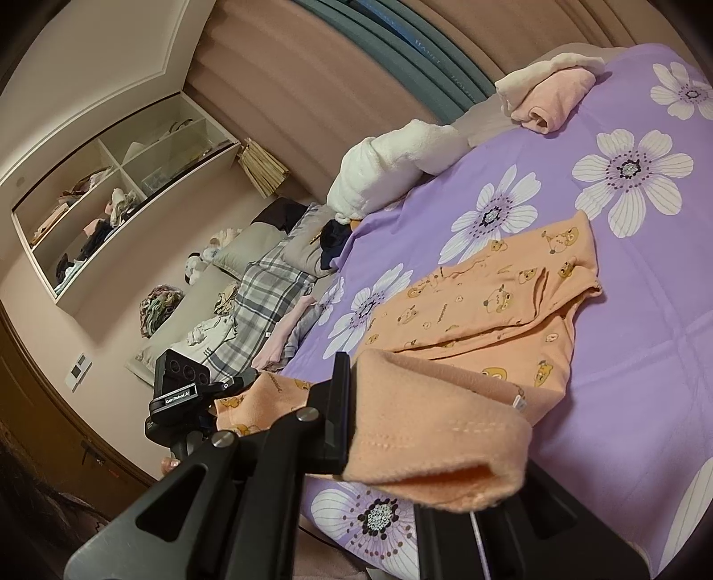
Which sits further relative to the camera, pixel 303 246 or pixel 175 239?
pixel 175 239

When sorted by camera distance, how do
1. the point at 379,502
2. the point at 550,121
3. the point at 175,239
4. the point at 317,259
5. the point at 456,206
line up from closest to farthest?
the point at 379,502
the point at 550,121
the point at 456,206
the point at 317,259
the point at 175,239

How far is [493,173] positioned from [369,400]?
24.10 inches

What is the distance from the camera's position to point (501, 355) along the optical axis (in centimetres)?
24.7

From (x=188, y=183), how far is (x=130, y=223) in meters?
0.494

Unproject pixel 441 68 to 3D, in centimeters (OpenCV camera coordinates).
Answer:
(41.1, -108.1, 95.1)

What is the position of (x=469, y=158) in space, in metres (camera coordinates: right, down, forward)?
(0.278, -0.330, 0.583)

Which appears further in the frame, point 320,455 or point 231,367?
point 231,367

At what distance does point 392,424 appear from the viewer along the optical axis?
0.230 feet

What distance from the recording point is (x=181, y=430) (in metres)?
0.235

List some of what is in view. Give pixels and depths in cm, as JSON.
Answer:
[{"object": "rolled pink cloth", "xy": [553, 98], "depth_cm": 32.8}]

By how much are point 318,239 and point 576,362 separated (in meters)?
1.155

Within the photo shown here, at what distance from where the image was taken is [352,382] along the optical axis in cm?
9.4

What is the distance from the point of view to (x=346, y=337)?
0.600 m

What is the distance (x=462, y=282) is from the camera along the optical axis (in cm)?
39.2

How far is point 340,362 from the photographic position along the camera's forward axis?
0.107 metres

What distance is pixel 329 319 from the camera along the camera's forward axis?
75.3 cm

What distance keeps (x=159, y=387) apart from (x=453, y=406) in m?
0.344
